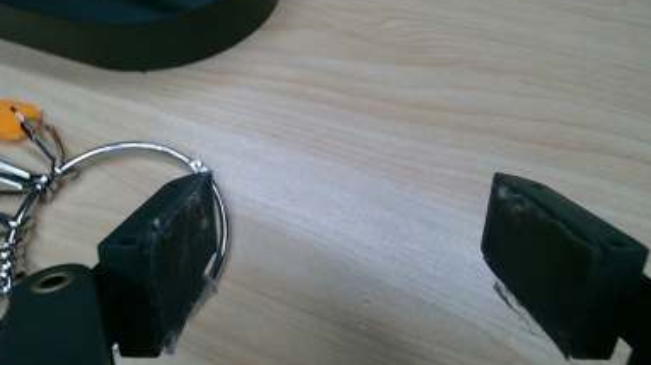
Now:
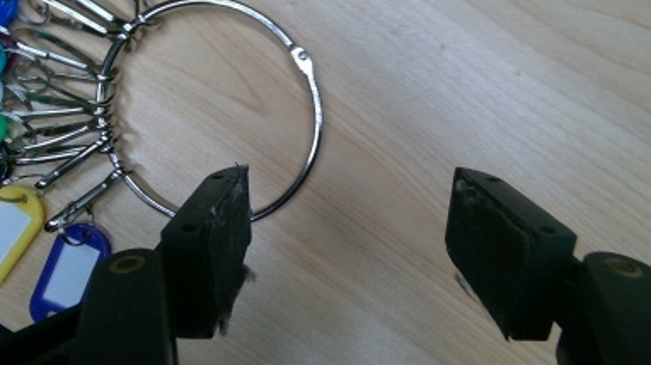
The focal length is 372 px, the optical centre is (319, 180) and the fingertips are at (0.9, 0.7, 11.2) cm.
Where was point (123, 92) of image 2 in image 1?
[35, 237]
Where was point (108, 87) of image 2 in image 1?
[19, 232]
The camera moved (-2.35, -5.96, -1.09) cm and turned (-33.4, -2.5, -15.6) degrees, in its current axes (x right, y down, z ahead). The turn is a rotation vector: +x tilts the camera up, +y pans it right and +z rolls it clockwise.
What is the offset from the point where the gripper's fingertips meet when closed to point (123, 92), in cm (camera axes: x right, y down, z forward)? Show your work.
Same point in image 1: (35, 237)
Lens distortion: small
Without the rotation = (35, 237) rotated by (33.4, 2.5, 15.6) degrees = (46, -78)
Shift in y = -78 − 92 = -170 px
Pixels from centre = -78 − 180 = -258 px
Depth = (focal length × move down − pixels from centre × move ahead) / shift = (372 × (-5.96) − (-258) × (-1.09)) / (-170) = (-2217.12 − 281.22) / (-170) = -2498.34 / (-170) = 14.7 cm
Right of the camera = (x − centre x) × depth / focal length = (123 − 319) × 14.7 / 372 = -7.7 cm
Down from the camera = (y − centre y) × depth / focal length = (92 − 180) × 14.7 / 372 = -3.5 cm
From the fingertips = (right, down, depth) − fingertips = (-7.7, -3.5, 14.7) − (0.9, 0.7, 11.2) = (-8.6, -4.2, 3.5) cm
Would closing now pinch that exact spot? no
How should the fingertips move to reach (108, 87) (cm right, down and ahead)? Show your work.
Same point in image 1: (19, 232)
Lens distortion: small
Without the rotation = (19, 232) rotated by (33.4, 2.5, 15.6) degrees = (27, -90)
Shift in y = -90 − 87 = -177 px
Pixels from centre = -90 − 180 = -270 px
Depth = (focal length × move down − pixels from centre × move ahead) / shift = (372 × (-5.96) − (-270) × (-1.09)) / (-177) = (-2217.12 − 294.3) / (-177) = -2511.42 / (-177) = 14.2 cm
Right of the camera ≈ -8.2 cm
Down from the camera ≈ -3.6 cm
From the fingertips = (right, down, depth) − fingertips = (-8.2, -3.6, 14.2) − (0.9, 0.7, 11.2) = (-9.1, -4.3, 3.0) cm
Would closing now pinch that exact spot? no
